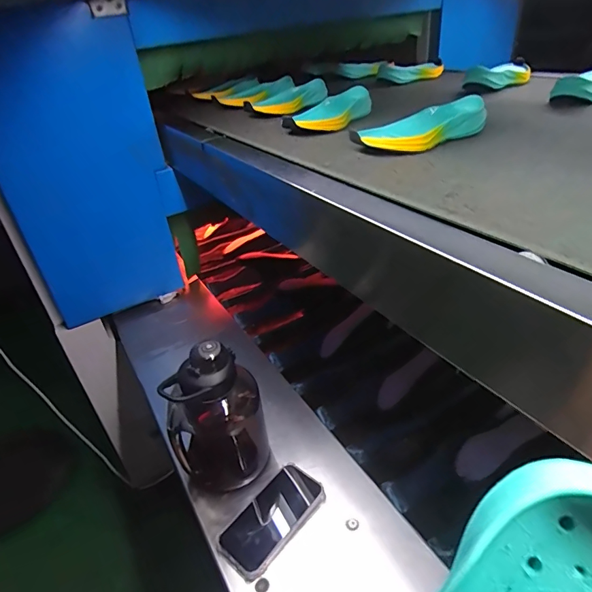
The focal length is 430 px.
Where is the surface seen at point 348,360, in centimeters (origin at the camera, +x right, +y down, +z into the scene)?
(11.3, 14.1, 92.9)

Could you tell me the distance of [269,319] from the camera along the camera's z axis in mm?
1106

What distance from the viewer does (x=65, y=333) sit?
103.1 cm

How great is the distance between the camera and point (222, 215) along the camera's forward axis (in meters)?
1.108

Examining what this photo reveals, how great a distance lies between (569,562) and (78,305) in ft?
5.313

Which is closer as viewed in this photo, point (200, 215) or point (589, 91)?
point (589, 91)

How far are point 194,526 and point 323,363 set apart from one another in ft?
3.865

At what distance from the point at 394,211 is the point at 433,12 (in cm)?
104.2

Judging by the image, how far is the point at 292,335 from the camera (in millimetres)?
1143

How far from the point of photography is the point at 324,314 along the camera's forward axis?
1.139 meters

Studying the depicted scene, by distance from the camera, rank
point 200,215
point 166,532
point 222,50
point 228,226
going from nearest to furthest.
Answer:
point 222,50 < point 200,215 < point 228,226 < point 166,532

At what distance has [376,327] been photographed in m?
0.934

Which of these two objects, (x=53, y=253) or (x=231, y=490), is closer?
(x=231, y=490)

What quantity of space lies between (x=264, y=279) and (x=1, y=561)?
1.511 metres

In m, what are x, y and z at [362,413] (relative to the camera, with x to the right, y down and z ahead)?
(0.126, 0.223, 0.815)

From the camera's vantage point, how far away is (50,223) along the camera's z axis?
4.015ft

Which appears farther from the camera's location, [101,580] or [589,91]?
[101,580]

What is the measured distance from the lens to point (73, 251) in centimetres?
131.8

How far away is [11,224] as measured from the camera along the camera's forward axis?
869mm

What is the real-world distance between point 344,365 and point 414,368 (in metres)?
0.165

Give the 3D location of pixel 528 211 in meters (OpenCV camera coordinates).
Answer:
(0.207, -0.075, 0.381)

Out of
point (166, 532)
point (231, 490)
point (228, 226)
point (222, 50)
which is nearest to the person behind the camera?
point (231, 490)

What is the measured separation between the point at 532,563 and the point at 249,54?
3.592ft
